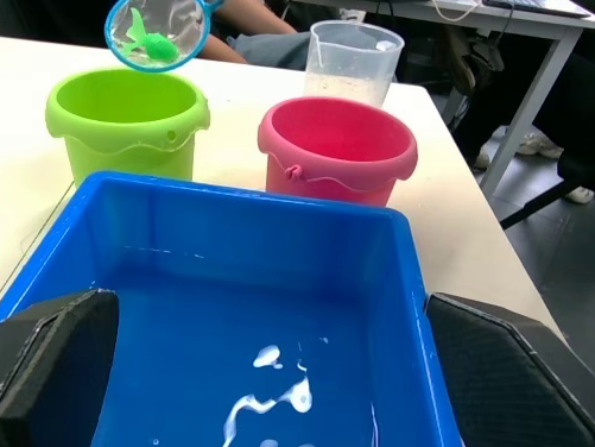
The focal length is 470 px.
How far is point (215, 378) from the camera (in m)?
0.248
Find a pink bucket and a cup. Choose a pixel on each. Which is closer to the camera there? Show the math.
Pink bucket: pixel (303, 134), depth ~ 36.8 cm
Cup: pixel (353, 57), depth ~ 42.6 cm
Depths: 36.8 < 42.6
Answer: pink bucket
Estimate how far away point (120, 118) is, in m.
0.373
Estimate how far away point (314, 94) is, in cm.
47.2
